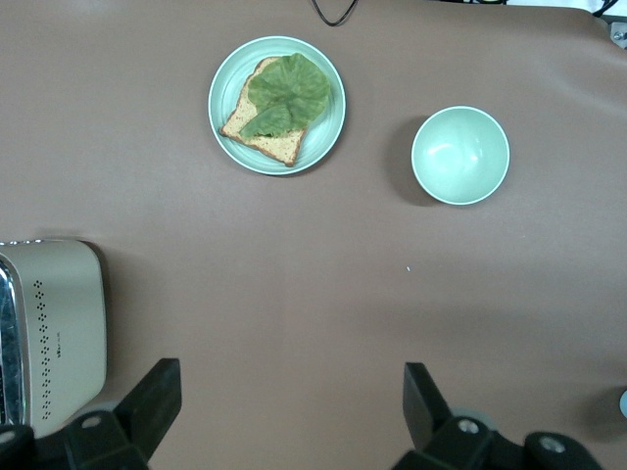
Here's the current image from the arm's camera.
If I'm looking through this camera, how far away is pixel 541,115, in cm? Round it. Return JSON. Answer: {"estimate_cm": 57}
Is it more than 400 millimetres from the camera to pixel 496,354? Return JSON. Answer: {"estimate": true}
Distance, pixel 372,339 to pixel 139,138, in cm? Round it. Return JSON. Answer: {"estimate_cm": 47}
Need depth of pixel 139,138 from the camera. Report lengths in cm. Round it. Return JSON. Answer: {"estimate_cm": 58}
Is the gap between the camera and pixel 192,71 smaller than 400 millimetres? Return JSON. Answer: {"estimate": false}
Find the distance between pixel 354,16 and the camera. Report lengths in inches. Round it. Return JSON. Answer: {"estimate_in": 22}
